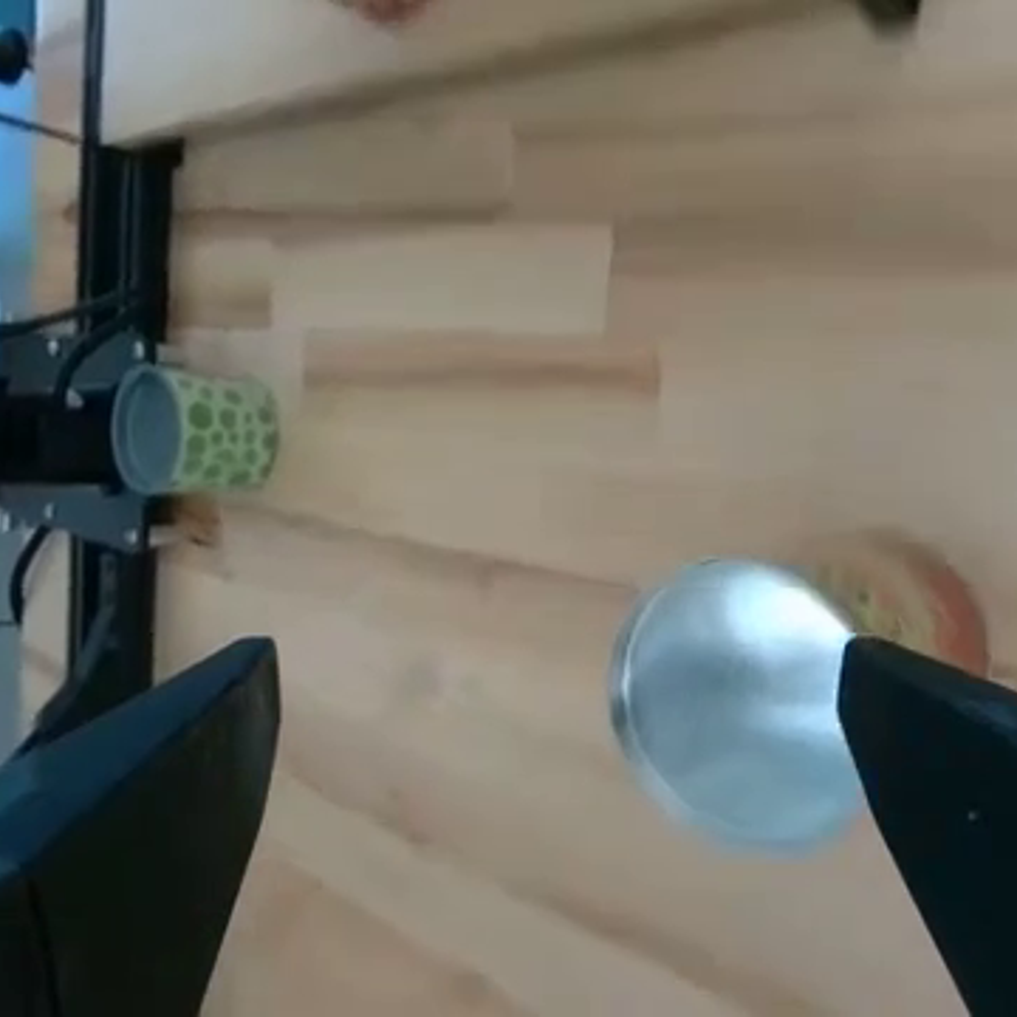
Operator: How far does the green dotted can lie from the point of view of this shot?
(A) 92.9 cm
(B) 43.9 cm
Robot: B
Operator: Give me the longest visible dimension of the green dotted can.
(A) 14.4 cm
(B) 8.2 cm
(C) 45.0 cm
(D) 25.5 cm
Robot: B
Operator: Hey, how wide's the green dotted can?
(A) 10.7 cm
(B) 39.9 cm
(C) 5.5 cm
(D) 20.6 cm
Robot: C
